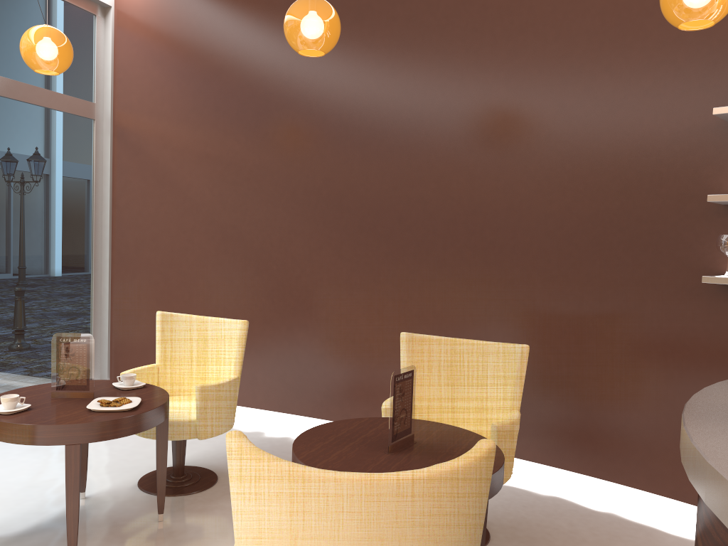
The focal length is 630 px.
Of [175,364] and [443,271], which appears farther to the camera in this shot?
[443,271]

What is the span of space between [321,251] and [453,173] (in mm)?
1205

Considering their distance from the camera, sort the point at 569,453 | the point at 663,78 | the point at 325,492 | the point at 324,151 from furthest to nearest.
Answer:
the point at 324,151 → the point at 569,453 → the point at 663,78 → the point at 325,492

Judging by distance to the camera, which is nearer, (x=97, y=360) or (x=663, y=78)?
(x=663, y=78)

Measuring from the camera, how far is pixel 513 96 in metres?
4.19

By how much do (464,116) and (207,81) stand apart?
2255 mm

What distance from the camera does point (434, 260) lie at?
4.52 metres

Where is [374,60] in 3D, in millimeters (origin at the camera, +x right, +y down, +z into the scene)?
(77, -1579, 4690)

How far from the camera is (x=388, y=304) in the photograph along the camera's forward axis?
4706 mm

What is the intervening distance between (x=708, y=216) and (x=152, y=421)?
10.3ft

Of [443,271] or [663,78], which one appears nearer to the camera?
[663,78]

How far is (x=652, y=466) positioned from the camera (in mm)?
3718

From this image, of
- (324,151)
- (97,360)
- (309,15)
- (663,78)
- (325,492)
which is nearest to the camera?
(325,492)

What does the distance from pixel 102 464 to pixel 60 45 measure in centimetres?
266

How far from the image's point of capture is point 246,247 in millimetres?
5203

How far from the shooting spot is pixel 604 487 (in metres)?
4.00

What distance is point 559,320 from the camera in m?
4.06

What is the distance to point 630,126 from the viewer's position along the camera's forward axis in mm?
3762

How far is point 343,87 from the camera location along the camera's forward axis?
4.81m

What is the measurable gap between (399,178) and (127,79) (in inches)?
107

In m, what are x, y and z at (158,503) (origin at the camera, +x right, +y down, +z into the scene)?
(-1.09, 1.22, 3.35)

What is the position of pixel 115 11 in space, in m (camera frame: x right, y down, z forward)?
(-2.20, -2.31, 5.57)

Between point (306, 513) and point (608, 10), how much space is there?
11.7 feet
